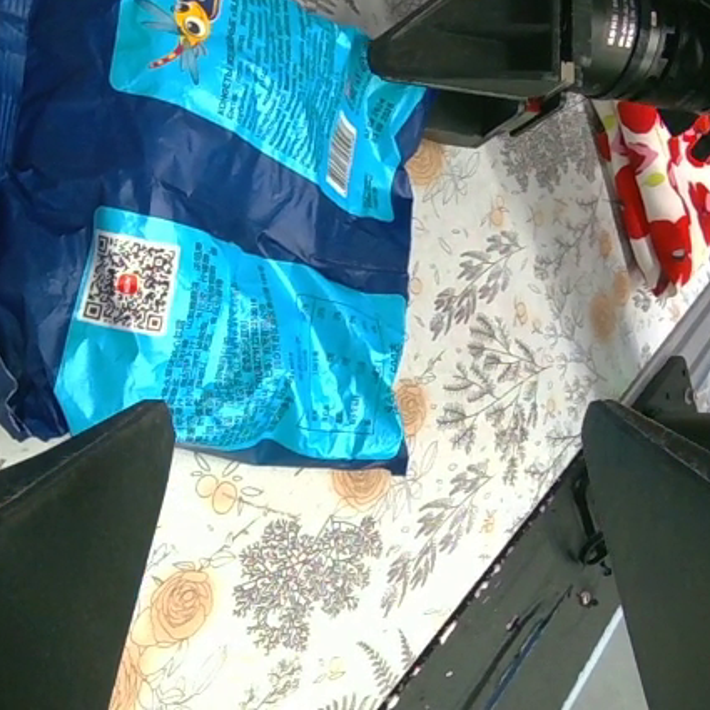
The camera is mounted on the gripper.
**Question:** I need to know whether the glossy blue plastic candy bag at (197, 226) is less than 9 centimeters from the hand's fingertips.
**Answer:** No

